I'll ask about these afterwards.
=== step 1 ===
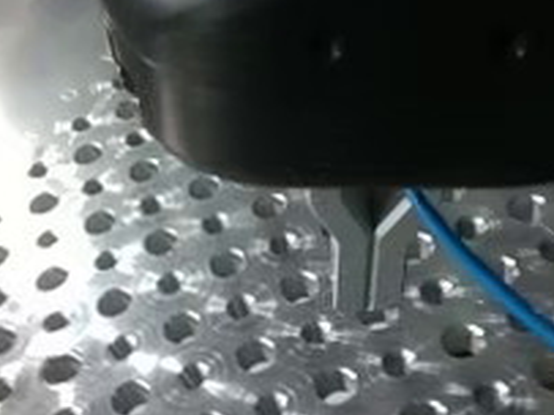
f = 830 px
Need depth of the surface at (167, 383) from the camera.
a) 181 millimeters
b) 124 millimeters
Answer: a)
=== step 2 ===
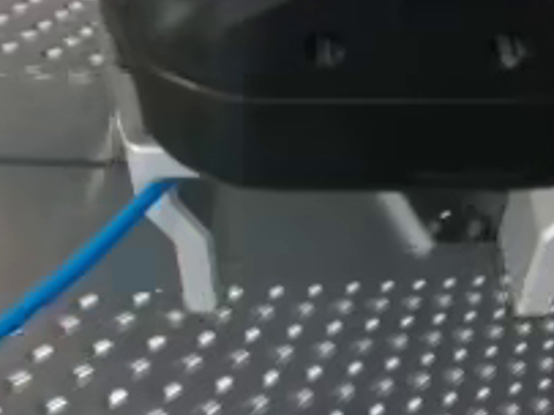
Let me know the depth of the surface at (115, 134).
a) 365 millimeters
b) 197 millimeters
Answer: a)
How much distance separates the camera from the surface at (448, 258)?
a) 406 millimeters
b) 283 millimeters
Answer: a)
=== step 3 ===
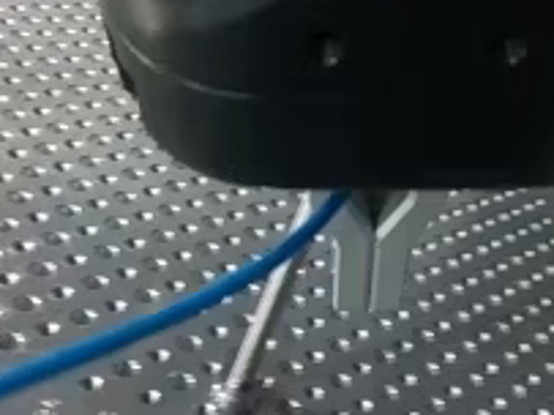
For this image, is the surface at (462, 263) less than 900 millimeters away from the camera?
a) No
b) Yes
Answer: b)
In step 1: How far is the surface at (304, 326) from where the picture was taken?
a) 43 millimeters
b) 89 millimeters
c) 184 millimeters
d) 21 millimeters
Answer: c)
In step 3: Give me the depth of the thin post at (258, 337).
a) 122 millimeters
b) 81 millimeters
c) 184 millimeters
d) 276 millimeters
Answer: d)
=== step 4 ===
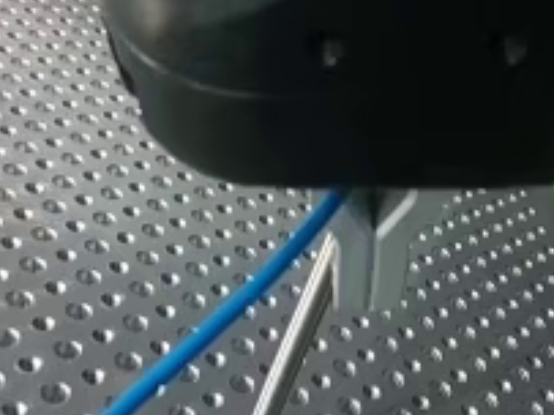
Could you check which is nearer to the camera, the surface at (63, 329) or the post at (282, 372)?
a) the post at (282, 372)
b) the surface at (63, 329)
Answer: a)
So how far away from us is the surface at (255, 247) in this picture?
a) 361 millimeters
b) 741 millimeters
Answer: a)
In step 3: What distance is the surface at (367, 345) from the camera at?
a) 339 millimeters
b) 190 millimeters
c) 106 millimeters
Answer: a)
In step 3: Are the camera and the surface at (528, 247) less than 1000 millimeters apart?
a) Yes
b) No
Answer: a)
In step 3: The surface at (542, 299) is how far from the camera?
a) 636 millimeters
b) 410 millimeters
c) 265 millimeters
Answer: b)
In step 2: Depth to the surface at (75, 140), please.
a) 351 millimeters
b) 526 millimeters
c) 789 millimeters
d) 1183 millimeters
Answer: a)
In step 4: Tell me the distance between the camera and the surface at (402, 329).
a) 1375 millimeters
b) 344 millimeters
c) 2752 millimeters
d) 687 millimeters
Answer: b)
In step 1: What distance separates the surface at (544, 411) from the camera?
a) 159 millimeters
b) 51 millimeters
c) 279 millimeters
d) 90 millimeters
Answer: a)
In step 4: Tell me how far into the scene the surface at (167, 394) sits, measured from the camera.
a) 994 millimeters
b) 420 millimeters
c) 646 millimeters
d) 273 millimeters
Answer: d)
